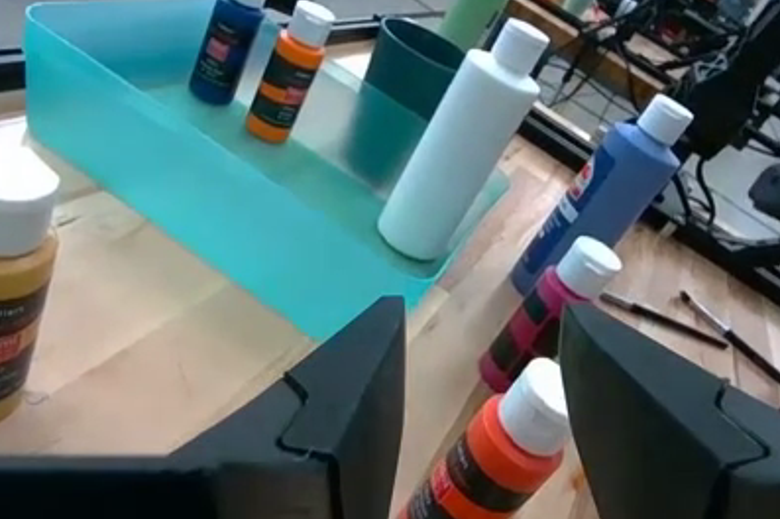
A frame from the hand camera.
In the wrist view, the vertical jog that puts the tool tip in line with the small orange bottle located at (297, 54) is 1.6 cm up.
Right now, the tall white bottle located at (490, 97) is 28.0 cm from the gripper tips.
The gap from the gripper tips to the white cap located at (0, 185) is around 15.4 cm.
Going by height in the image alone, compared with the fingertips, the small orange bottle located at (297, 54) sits higher.
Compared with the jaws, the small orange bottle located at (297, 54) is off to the left.
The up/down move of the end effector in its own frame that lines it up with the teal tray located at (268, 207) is 4.3 cm down.
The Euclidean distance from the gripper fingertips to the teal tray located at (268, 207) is 22.1 cm.
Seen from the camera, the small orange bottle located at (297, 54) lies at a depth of 44.1 cm.
